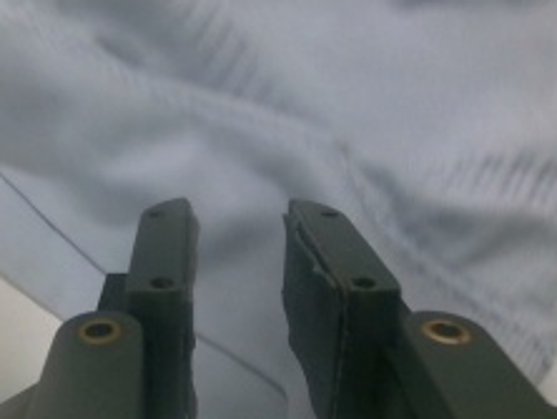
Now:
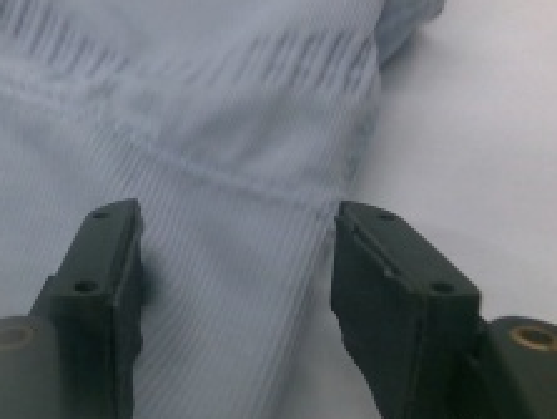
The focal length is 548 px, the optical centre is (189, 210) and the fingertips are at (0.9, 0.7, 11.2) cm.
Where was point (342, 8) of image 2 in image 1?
out of view
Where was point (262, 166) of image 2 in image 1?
[484, 275]
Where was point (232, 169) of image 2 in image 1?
[453, 267]
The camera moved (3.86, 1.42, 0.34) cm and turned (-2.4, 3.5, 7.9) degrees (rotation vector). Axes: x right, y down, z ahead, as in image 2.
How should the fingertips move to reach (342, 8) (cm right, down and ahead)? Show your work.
Same point in image 1: out of view, so can't triangulate
Depth by eye ~ 12.2 cm
Right of the camera = (x - centre x) * depth / focal length = (342 - 189) * 12.2 / 548 = 3.4 cm
Down from the camera = (y - centre y) * depth / focal length = (8 - 210) * 12.2 / 548 = -4.5 cm
From the fingertips = (right, down, depth) - fingertips = (3.4, -4.5, 12.2) - (0.9, 0.7, 11.2) = (2.5, -5.2, 1.0) cm
Between the fingers? no
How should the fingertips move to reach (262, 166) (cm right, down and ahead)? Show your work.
Same point in image 1: (484, 275)
Lens distortion: small
Corrected for the turn = (484, 275) rotated by (2.4, -3.5, -7.9) degrees = (446, 213)
Shift in x = 446 - 262 = 184 px
Pixels from centre = 446 - 189 = 257 px
Depth = (focal length * move right - pixels from centre * move ahead) / shift = (548 * 3.86 - 257 * 0.34) / 184 = (2115.28 - 87.38) / 184 = 2027.9 / 184 = 11.0 cm
Right of the camera = (x - centre x) * depth / focal length = (262 - 189) * 11.0 / 548 = 1.5 cm
Down from the camera = (y - centre y) * depth / focal length = (166 - 210) * 11.0 / 548 = -0.9 cm
From the fingertips = (right, down, depth) - fingertips = (1.5, -0.9, 11.0) - (0.9, 0.7, 11.2) = (0.6, -1.6, -0.2) cm
Between the fingers? maybe
